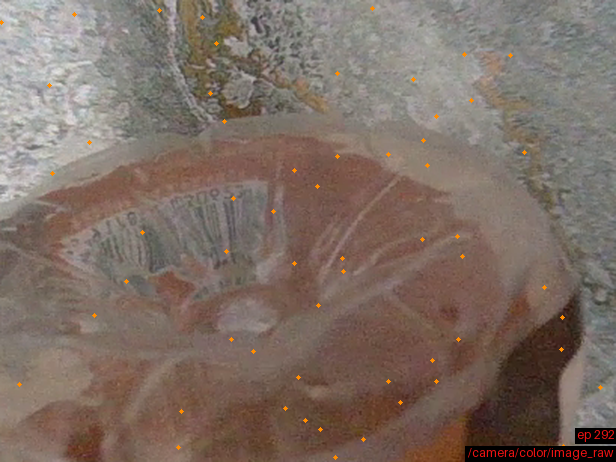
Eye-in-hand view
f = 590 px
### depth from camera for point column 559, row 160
about 11.0 cm

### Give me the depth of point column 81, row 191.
about 9.5 cm

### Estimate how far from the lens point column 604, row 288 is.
about 12.0 cm

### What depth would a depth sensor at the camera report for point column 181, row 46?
about 9.4 cm

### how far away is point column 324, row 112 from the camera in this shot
about 10.1 cm

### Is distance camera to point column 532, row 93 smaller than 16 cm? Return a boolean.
true

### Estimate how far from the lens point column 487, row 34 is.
about 10.1 cm

